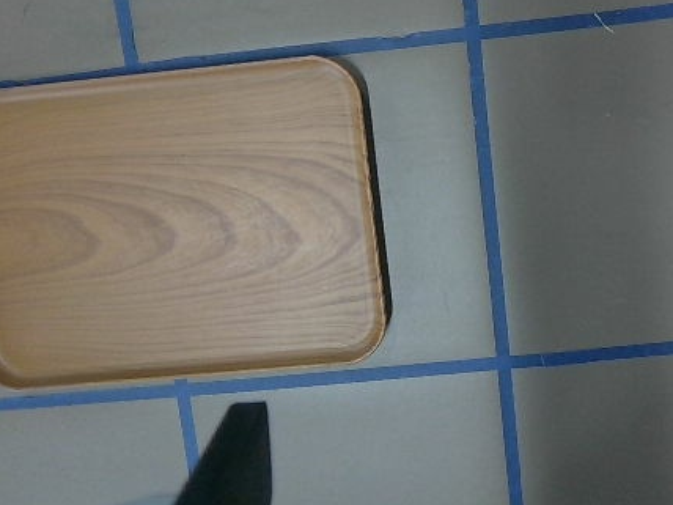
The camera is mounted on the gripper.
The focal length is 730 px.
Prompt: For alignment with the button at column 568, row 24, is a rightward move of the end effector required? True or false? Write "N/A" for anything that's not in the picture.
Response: N/A

Prompt: Point to the tray. Write "N/A" for anything that's not in the picture.
Response: column 158, row 225

